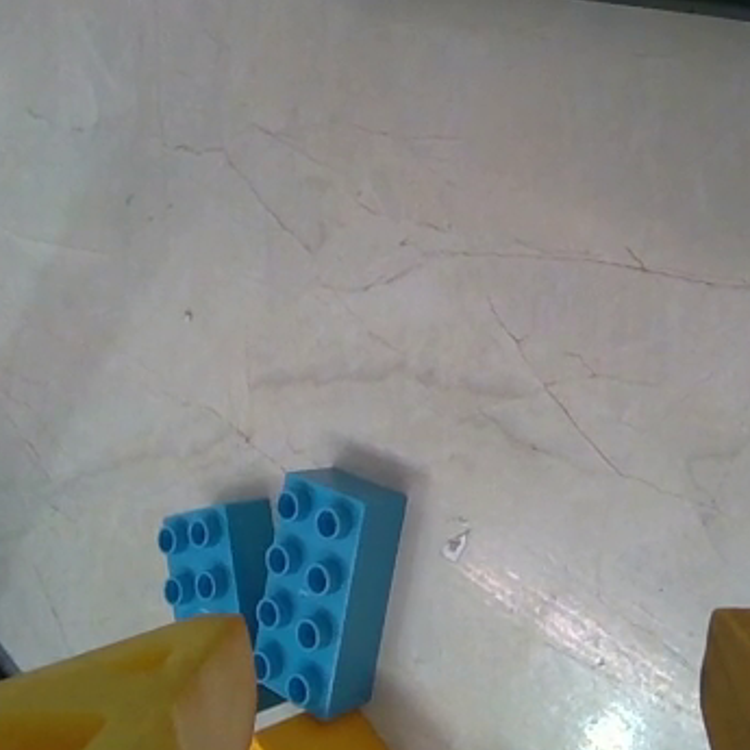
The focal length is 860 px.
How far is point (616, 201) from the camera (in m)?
0.217
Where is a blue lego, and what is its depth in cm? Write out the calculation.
Location: (333, 551)
Endpoints: (268, 583), (386, 604)
Apparent size = √((386 − 268)² + (604 − 583)²) = 120 px
Real size ≈ 3.5 cm
Distance from the camera = focal length × real size ÷ apparent size = 860 × 3.5 ÷ 120 = 25.1 cm
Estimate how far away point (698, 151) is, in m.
0.205
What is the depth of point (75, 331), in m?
0.349
